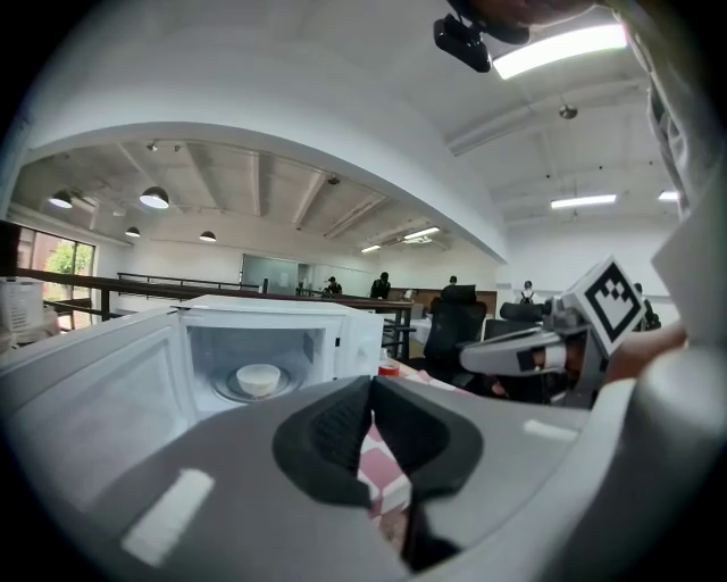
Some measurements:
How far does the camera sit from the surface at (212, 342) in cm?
40.8

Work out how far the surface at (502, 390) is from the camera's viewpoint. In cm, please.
15.0

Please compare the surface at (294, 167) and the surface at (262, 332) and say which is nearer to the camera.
surface at (262, 332)

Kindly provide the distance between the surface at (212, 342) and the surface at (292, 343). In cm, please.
26.1

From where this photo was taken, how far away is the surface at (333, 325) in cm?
38.4

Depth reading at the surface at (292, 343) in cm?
56.5

